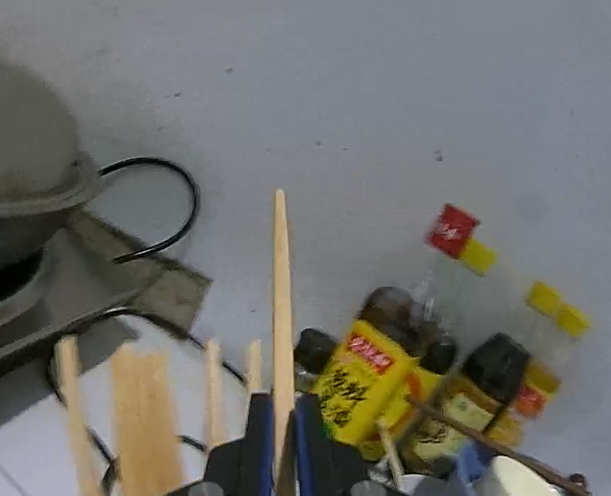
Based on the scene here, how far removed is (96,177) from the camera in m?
0.311

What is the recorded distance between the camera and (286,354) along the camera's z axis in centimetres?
13.8

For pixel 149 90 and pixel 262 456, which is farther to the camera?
pixel 149 90

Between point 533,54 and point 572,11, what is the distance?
80 mm

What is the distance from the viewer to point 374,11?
397 mm

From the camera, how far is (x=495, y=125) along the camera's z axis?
39.5cm

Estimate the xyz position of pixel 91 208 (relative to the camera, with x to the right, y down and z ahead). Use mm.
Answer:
(-255, -52, 480)

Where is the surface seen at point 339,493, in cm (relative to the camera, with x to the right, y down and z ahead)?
(0.7, 4.9, 7.8)

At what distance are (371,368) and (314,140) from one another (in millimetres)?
231

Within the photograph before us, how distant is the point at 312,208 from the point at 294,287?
0.084 metres

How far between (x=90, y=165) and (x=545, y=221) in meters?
0.427

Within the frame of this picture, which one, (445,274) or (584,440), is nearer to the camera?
(445,274)

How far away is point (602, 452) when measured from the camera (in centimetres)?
41.5

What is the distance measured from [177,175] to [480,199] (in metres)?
0.317

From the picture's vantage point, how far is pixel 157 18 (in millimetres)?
433

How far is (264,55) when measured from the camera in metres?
0.423

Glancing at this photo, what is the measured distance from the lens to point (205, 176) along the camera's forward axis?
1.488 feet

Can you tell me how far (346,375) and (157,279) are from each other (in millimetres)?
252

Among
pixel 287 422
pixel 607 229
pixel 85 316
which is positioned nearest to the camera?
pixel 287 422

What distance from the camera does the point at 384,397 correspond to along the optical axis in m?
0.322

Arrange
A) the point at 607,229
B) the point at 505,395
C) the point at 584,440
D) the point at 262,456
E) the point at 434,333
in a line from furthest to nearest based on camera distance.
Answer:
the point at 584,440 → the point at 607,229 → the point at 505,395 → the point at 434,333 → the point at 262,456

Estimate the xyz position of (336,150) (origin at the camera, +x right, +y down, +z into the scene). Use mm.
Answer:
(32, -97, 427)

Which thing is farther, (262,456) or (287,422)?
(287,422)
